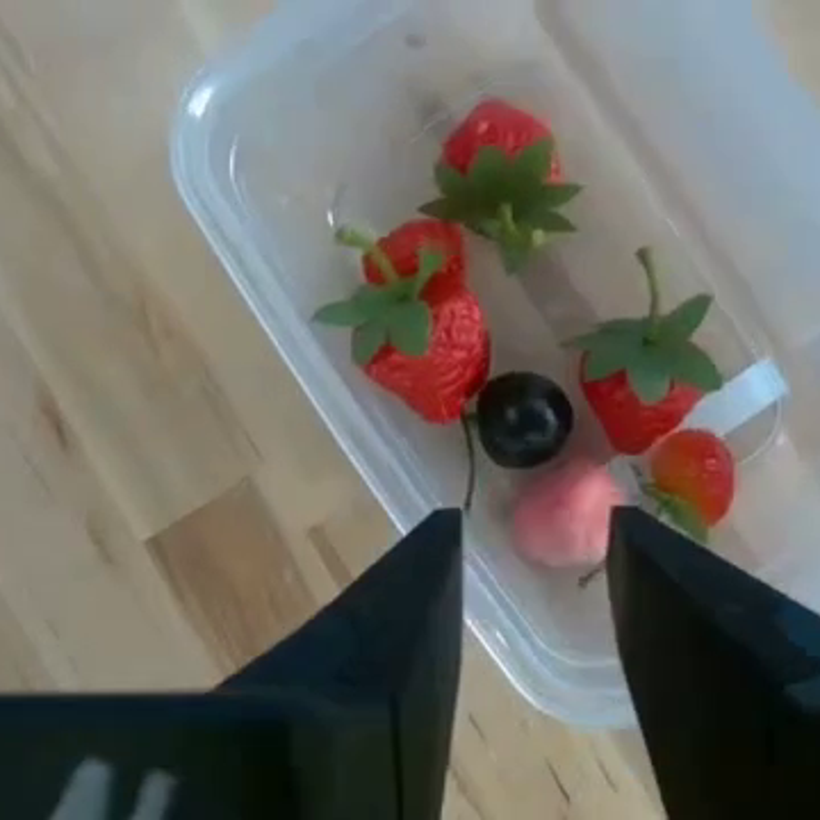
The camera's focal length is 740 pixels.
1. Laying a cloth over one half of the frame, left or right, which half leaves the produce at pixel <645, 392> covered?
Right.
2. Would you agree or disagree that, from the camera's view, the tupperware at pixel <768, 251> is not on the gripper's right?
Disagree.
